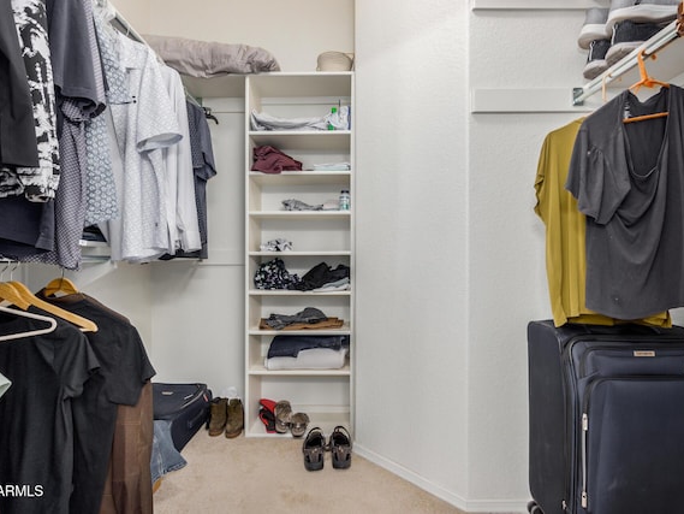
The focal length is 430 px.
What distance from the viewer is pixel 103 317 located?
1.26 metres

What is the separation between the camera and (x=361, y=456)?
2.07 meters

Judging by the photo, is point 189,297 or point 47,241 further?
point 189,297

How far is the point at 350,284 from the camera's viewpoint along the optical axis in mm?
2301

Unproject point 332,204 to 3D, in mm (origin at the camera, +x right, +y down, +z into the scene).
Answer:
(-55, -300, 2420)

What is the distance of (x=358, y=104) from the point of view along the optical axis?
2.15 metres

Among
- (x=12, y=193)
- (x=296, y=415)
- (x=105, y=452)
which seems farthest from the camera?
(x=296, y=415)

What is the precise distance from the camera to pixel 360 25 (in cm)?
214

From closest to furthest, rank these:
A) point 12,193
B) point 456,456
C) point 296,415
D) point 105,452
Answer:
1. point 12,193
2. point 105,452
3. point 456,456
4. point 296,415

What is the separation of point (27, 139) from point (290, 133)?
1.52 m

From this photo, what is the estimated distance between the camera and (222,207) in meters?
2.64

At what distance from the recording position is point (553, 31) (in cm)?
165

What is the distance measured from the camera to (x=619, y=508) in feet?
3.92

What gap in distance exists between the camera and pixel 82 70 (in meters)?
1.06

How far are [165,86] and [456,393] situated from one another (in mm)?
1586

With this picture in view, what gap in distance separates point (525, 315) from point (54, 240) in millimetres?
1564

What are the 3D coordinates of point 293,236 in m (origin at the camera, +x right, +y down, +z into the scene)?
(-0.29, -0.12, 2.58)

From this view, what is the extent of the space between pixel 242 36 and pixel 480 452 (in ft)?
8.45

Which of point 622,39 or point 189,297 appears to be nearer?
point 622,39

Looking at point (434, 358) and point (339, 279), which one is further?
point (339, 279)

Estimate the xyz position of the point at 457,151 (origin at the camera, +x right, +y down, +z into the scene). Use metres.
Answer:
(0.46, -0.42, 1.69)

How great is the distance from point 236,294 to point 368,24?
1.67 m

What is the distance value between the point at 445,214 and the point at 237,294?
1.46 meters
